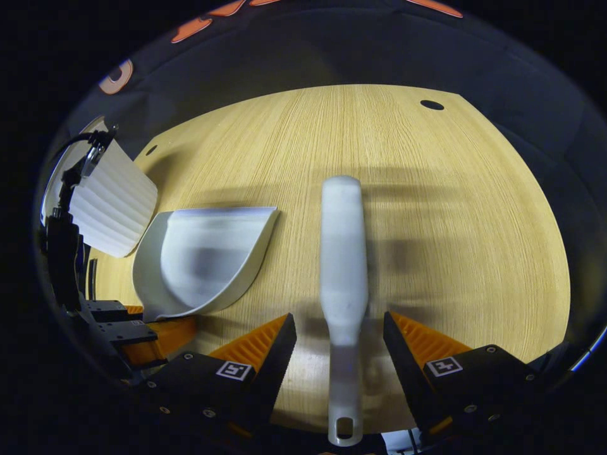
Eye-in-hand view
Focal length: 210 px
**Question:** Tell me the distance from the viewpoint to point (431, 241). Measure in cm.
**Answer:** approx. 16.8 cm

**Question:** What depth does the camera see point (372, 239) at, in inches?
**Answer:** approx. 7.3 in

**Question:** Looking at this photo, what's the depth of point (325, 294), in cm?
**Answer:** approx. 13.4 cm

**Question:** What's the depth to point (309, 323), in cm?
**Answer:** approx. 16.1 cm

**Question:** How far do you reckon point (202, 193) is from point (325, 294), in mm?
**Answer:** approx. 241 mm

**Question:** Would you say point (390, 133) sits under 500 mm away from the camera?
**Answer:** yes

